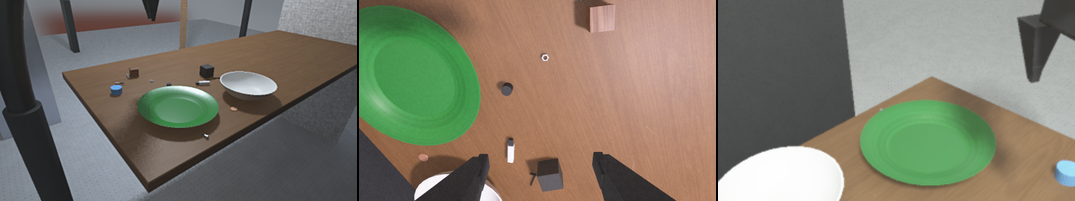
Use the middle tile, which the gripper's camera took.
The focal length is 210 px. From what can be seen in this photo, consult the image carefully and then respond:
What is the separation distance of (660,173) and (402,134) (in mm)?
486

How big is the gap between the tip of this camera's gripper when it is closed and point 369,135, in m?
0.43

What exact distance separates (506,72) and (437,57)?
108 millimetres

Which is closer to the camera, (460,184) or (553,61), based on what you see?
(460,184)

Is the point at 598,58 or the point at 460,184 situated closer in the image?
the point at 460,184

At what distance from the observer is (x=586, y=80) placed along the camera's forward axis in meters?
0.33

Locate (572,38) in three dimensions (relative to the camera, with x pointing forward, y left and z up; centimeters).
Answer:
(30.4, -5.0, 9.0)

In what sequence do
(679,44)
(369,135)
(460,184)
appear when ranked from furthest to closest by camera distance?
(369,135) → (679,44) → (460,184)

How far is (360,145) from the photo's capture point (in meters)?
0.71

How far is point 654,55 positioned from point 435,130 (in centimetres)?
37.7

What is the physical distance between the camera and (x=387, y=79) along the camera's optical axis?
1.131 ft

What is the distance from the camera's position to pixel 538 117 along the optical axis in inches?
14.44

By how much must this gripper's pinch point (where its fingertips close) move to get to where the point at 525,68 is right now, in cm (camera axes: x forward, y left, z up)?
(20.0, 2.1, 8.7)

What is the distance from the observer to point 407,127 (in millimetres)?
374

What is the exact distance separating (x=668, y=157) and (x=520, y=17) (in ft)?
1.18

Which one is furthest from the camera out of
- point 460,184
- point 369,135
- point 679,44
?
point 369,135

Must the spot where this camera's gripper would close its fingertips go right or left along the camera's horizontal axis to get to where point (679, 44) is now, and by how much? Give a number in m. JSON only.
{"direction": "right", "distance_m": 0.201}

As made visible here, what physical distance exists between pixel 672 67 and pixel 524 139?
0.27m

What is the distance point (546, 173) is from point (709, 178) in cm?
32.0

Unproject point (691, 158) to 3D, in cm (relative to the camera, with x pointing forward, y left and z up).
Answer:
(38.8, -28.4, -10.7)

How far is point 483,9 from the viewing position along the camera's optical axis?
29.3 centimetres

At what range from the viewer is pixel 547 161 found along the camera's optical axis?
40.3 centimetres

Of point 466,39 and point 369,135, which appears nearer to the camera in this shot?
point 466,39

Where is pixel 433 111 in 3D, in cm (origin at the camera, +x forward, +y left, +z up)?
(36.8, 18.2, -1.9)

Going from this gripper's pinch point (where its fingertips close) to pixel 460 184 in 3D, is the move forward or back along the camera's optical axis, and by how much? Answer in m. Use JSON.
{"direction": "back", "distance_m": 0.030}

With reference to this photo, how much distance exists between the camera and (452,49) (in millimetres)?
303

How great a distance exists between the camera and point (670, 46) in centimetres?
30.2
